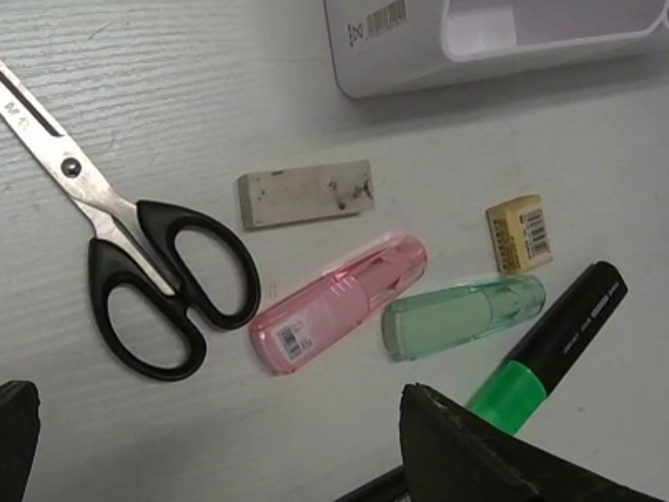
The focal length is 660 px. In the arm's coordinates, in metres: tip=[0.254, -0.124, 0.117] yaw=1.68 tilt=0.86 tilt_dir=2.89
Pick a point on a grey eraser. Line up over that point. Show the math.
Grey eraser: at (330, 190)
Going straight down, the gripper lands at: (123, 346)
Offset right in the picture: about 0.082 m
Offset up in the picture: about 0.059 m
Picture right, in the arm's axes = (cos(yaw), sin(yaw)) = (cos(1.68), sin(1.68)) = (-0.109, 0.994)
Picture up, in the arm's axes = (-sin(yaw), cos(yaw)) = (-0.994, -0.109)
Move = offset right * picture right + offset up * picture up = 0.082 * (-0.109, 0.994) + 0.059 * (-0.994, -0.109) = (-0.068, 0.075) m
New position = tip + move = (0.254, -0.124) + (-0.068, 0.075) = (0.186, -0.049) m
Length of the move = sqrt((-0.068)^2 + 0.075^2) = 0.101 m
Lined up before moving (within 0.02 m)? 0.101 >= 0.02, so no
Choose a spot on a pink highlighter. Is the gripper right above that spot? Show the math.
Pink highlighter: at (293, 331)
Going straight down, the gripper lands at: (123, 346)
Offset right in the picture: about 0.067 m
Offset up in the picture: about 0.004 m
Picture right, in the arm's axes = (cos(yaw), sin(yaw)) = (cos(1.68), sin(1.68)) = (-0.109, 0.994)
Picture up, in the arm's axes = (-sin(yaw), cos(yaw)) = (-0.994, -0.109)
Move = offset right * picture right + offset up * picture up = 0.067 * (-0.109, 0.994) + 0.004 * (-0.994, -0.109) = (-0.011, 0.066) m
New position = tip + move = (0.254, -0.124) + (-0.011, 0.066) = (0.243, -0.058) m
Length of the move = sqrt((-0.011)^2 + 0.066^2) = 0.067 m
Lined up (within 0.02 m)? 0.067 >= 0.02, so no
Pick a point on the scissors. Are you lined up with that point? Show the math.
Scissors: at (135, 253)
Going straight down, the gripper lands at: (123, 346)
Offset right in the picture: about 0.006 m
Offset up in the picture: about 0.035 m
Picture right, in the arm's axes = (cos(yaw), sin(yaw)) = (cos(1.68), sin(1.68)) = (-0.109, 0.994)
Picture up, in the arm's axes = (-sin(yaw), cos(yaw)) = (-0.994, -0.109)
Move = offset right * picture right + offset up * picture up = 0.006 * (-0.109, 0.994) + 0.035 * (-0.994, -0.109) = (-0.035, 0.002) m
New position = tip + move = (0.254, -0.124) + (-0.035, 0.002) = (0.219, -0.122) m
Length of the move = sqrt((-0.035)^2 + 0.002^2) = 0.035 m
Lined up (within 0.02 m)? 0.035 >= 0.02, so no
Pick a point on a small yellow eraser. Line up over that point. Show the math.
Small yellow eraser: at (515, 220)
Going straight down, the gripper lands at: (123, 346)
Offset right in the picture: about 0.176 m
Offset up in the picture: about 0.050 m
Picture right, in the arm's axes = (cos(yaw), sin(yaw)) = (cos(1.68), sin(1.68)) = (-0.109, 0.994)
Picture up, in the arm's axes = (-sin(yaw), cos(yaw)) = (-0.994, -0.109)
Move = offset right * picture right + offset up * picture up = 0.176 * (-0.109, 0.994) + 0.050 * (-0.994, -0.109) = (-0.069, 0.169) m
New position = tip + move = (0.254, -0.124) + (-0.069, 0.169) = (0.185, 0.045) m
Length of the move = sqrt((-0.069)^2 + 0.169^2) = 0.183 m
Lined up before moving (within 0.02 m)? 0.183 >= 0.02, so no
